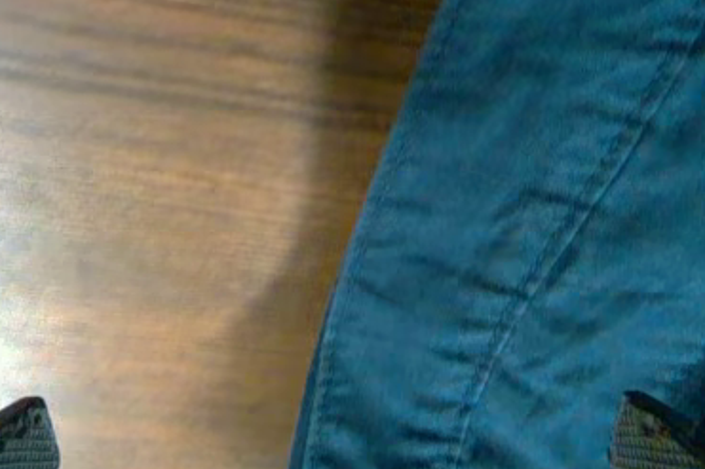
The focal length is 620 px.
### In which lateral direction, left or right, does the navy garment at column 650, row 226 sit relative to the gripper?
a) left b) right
b

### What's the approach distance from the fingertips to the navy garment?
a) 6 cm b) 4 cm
b

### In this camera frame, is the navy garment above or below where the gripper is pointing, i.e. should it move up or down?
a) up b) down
a

